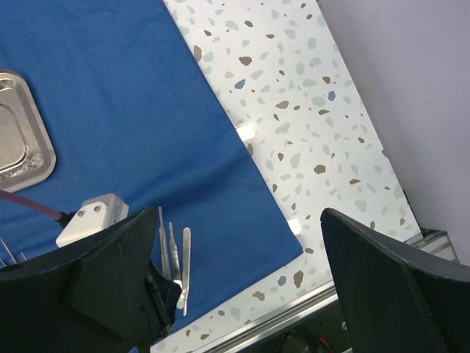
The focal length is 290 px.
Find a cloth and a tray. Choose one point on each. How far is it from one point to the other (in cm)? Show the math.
Cloth: pixel (141, 132), depth ≈ 41.8 cm
Tray: pixel (26, 151), depth ≈ 40.2 cm
Difference across the image ≈ 16.0 cm
Depth difference = 41.8 - 40.2 = 1.6 cm
Total distance = sqrt(difference across the image^2 + depth difference^2) = sqrt(16.0^2 + 1.6^2) = 16.1 cm
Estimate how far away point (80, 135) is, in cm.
41.0
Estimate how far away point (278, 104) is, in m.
0.446
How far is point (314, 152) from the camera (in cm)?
44.9
